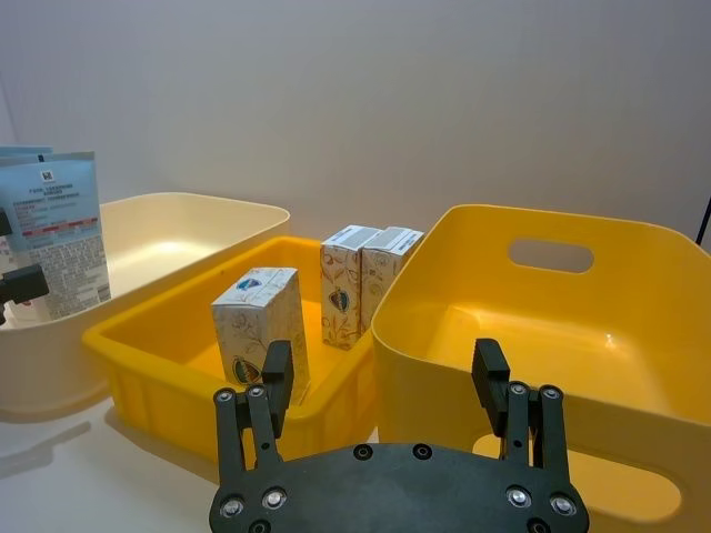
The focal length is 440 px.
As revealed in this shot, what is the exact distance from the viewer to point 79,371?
1.019 feet

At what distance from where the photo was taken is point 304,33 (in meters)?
0.487

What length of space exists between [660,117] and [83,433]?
53.2cm

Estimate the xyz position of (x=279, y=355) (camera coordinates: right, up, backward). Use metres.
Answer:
(-0.029, -0.033, -0.160)

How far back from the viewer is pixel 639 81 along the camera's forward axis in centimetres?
38.3

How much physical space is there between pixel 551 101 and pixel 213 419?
15.75 inches

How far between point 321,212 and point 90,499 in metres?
0.383

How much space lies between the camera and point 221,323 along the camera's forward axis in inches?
10.54

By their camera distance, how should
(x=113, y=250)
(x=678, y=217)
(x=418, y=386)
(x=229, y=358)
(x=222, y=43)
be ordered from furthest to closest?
(x=113, y=250) → (x=222, y=43) → (x=678, y=217) → (x=229, y=358) → (x=418, y=386)

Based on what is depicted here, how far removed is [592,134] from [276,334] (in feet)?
1.147

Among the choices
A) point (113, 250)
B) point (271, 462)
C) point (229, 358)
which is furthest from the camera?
point (113, 250)

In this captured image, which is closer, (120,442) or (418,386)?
(418,386)

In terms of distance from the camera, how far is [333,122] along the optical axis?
51.0 cm

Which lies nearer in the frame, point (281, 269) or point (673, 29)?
point (281, 269)

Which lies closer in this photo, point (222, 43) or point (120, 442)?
point (120, 442)

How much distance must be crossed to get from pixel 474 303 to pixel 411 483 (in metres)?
0.379

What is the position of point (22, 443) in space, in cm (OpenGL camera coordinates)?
(-22.6, -12.0, -29.2)

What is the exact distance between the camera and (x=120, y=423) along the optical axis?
12.23 inches

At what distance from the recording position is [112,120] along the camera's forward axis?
64.3 cm

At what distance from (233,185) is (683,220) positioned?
0.518 metres

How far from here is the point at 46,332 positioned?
11.20 inches

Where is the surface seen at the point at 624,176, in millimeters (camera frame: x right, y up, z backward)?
(255, 86, -413)

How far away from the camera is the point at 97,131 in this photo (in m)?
0.663
